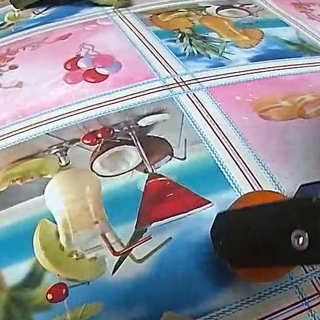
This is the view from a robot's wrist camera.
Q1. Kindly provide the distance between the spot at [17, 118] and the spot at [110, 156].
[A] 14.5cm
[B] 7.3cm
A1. [B]

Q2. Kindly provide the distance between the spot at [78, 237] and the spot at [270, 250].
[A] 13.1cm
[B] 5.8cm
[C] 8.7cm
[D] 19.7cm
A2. [C]

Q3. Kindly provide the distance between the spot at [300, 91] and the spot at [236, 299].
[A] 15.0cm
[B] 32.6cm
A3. [A]

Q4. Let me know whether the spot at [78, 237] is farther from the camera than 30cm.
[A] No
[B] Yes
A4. [A]

